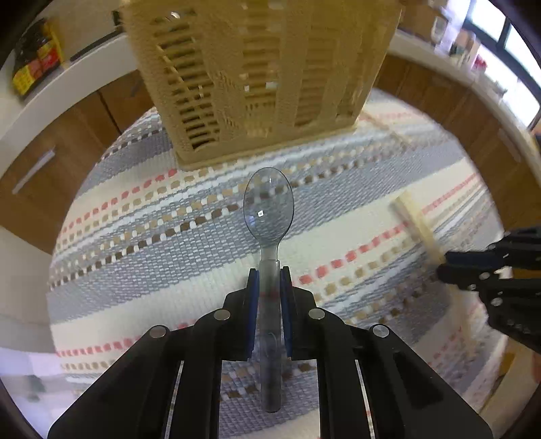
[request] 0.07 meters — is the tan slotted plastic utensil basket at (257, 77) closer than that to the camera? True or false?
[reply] False.
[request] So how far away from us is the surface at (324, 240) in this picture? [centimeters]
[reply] 14.0 centimeters.
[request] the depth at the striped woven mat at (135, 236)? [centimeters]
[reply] 13.4 centimeters.
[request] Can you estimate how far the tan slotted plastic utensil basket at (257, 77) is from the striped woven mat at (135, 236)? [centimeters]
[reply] 13.8 centimeters.
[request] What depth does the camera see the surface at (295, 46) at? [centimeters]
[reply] 8.5 centimeters.
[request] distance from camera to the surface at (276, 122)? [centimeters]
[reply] 14.2 centimeters.
